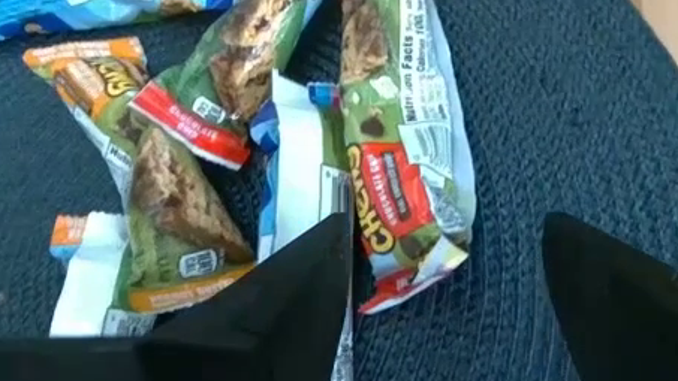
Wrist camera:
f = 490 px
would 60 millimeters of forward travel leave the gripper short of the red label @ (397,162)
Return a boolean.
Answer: False
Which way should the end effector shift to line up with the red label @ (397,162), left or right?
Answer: Left.
